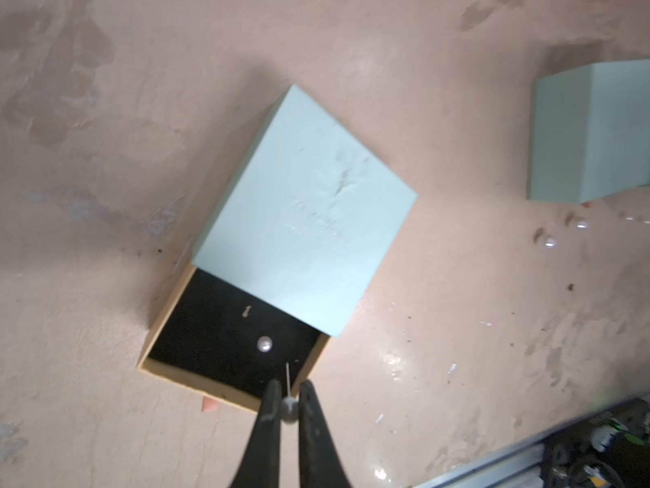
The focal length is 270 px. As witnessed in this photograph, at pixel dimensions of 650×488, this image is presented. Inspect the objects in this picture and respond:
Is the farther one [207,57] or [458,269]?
[458,269]

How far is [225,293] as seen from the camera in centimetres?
14.1

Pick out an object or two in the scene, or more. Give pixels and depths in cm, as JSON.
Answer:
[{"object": "drawer", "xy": [263, 343], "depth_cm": 15.2}]

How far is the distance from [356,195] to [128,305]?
13.3cm

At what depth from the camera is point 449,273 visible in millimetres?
235

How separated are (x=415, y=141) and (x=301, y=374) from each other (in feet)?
0.53

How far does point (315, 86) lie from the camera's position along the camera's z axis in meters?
0.16

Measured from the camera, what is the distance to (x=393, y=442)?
246 mm

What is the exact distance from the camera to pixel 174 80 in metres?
0.12

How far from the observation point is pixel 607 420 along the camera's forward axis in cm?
39.1

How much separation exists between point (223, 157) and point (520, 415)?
0.38m

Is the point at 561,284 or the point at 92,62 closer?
the point at 92,62

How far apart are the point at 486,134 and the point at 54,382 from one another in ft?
1.04

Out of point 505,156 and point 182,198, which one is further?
point 505,156

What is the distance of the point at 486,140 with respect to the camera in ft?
0.73

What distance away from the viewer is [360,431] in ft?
0.75

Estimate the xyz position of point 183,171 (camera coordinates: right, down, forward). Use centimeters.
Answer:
(-7.6, -3.6, 13.5)

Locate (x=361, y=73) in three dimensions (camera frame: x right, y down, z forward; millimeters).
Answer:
(21, -98, 168)
